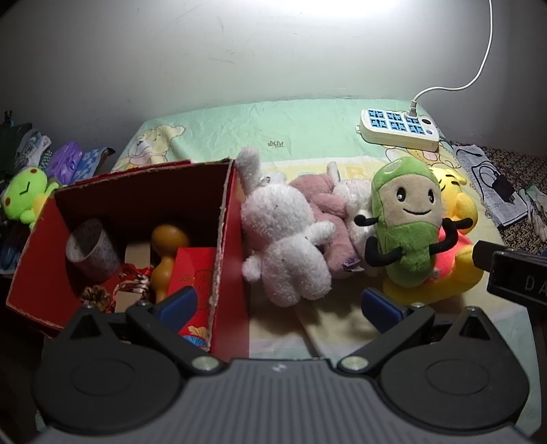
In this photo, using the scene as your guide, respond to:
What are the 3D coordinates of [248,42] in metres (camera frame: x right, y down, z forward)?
(-0.077, -0.417, 0.460)

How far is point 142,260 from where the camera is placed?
294mm

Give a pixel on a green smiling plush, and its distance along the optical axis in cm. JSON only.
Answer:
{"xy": [407, 219], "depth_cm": 21.3}

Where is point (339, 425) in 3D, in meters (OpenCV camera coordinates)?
(0.011, 0.039, 0.038)

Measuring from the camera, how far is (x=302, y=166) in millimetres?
427

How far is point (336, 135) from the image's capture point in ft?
1.56

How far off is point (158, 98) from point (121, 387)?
0.70 m

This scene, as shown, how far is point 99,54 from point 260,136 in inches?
19.80

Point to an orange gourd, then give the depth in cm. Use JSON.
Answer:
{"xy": [168, 260], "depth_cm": 29.0}

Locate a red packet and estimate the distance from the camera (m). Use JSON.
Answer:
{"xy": [195, 270], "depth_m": 0.269}

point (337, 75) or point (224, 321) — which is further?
point (337, 75)

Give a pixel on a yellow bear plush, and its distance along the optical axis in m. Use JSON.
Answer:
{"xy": [458, 270], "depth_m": 0.204}

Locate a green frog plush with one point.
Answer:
(24, 198)

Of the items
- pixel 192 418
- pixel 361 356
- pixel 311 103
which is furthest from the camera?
pixel 311 103

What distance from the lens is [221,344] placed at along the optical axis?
0.16 metres

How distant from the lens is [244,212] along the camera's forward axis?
9.92 inches

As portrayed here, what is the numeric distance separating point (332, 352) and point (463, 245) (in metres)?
0.18

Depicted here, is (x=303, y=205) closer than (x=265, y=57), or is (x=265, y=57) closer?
(x=303, y=205)

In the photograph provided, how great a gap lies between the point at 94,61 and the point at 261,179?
24.73 inches

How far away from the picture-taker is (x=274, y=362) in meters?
0.06

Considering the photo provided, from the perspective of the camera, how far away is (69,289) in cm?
26.8

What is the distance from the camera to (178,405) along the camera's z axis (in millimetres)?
41

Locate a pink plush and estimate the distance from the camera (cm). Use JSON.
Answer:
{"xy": [318, 202], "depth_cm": 30.1}
